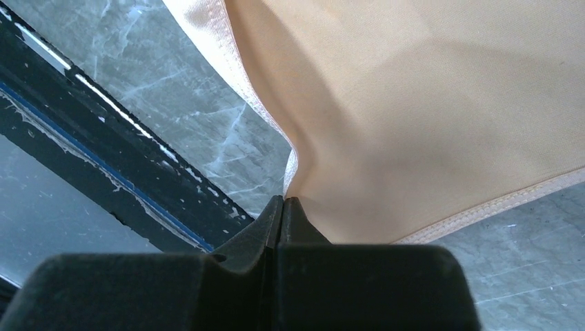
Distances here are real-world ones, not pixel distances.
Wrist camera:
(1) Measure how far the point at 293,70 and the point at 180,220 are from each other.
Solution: 0.167 m
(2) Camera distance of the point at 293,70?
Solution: 0.141 m
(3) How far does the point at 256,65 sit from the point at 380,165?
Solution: 0.080 m
